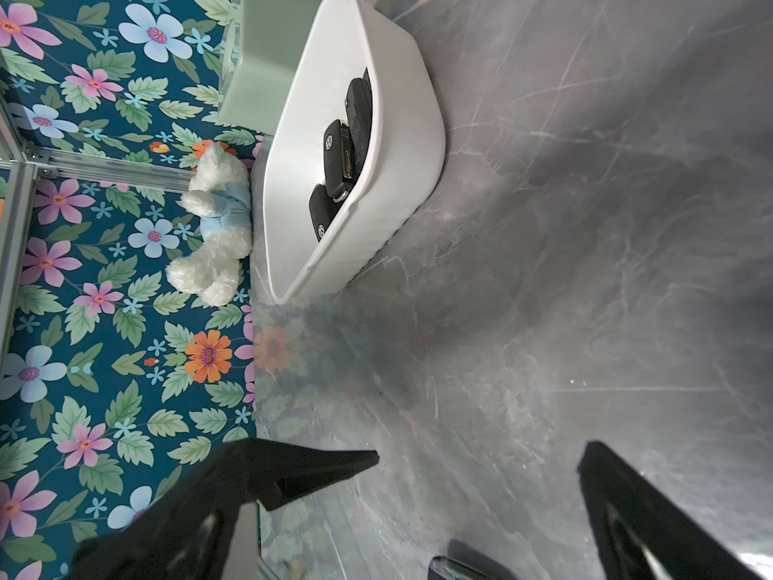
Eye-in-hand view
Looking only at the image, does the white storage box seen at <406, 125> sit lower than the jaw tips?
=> no
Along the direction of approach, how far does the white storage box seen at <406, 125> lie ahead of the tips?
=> 0.150 m
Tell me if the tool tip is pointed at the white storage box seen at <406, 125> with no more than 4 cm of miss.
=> no
